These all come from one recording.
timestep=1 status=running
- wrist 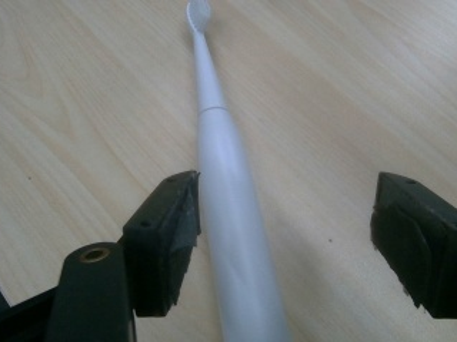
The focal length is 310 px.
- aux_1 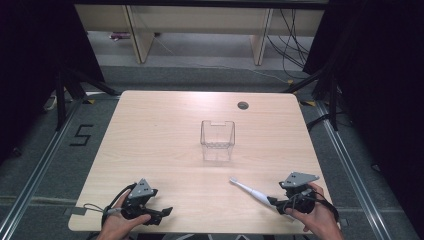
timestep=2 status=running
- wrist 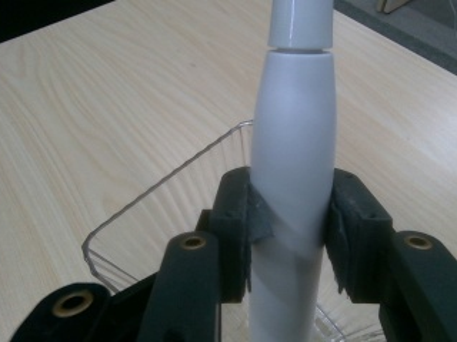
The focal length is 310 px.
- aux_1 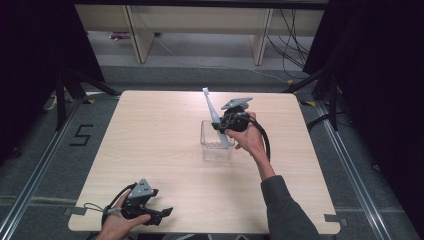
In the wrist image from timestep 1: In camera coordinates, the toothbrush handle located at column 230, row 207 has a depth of 5 in.
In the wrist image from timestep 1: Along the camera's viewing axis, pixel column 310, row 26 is 8 in out.
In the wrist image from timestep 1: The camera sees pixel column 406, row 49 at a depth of 7 in.
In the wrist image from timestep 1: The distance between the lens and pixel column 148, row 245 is 3 in.
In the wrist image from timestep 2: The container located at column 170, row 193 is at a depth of 10 in.
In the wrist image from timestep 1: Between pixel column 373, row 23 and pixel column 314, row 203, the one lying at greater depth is pixel column 373, row 23.
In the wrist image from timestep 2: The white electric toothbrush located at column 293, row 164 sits 3 in from the camera.
